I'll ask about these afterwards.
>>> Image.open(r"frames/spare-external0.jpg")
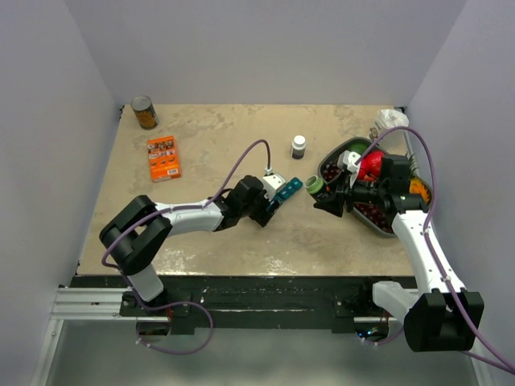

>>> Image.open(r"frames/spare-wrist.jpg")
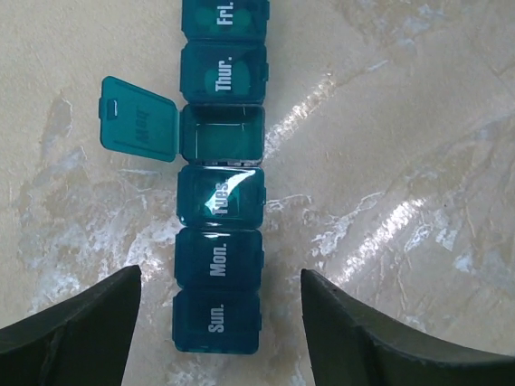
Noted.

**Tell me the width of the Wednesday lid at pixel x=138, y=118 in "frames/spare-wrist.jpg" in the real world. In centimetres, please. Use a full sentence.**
For the Wednesday lid at pixel x=138, y=118 in "frames/spare-wrist.jpg", the width is 2.8cm.

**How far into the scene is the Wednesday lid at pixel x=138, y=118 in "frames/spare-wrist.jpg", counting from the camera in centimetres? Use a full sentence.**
The camera is separated from the Wednesday lid at pixel x=138, y=118 in "frames/spare-wrist.jpg" by 14.4cm.

